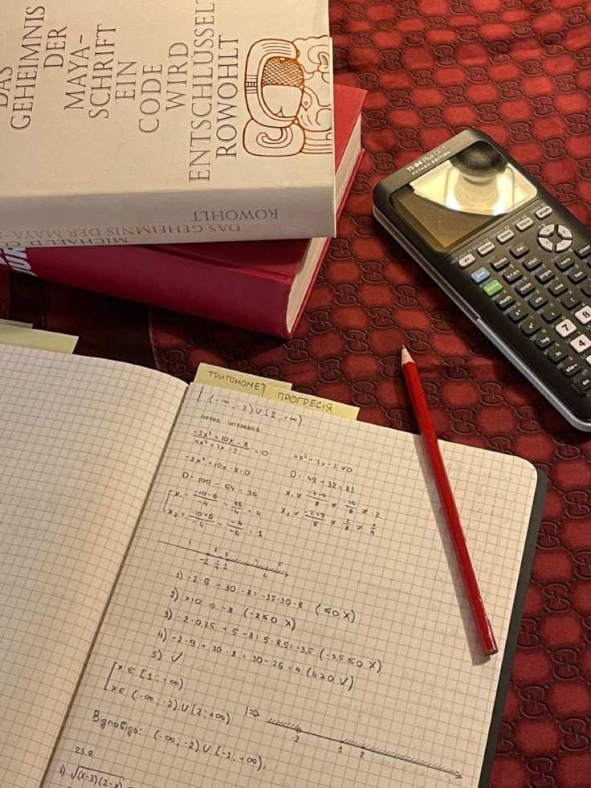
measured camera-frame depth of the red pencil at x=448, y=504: 25.1 in
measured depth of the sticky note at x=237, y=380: 27.1 in
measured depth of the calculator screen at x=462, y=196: 28.6 in
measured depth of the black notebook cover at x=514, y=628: 24.3 in
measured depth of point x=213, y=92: 26.1 in
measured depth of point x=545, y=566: 25.2 in
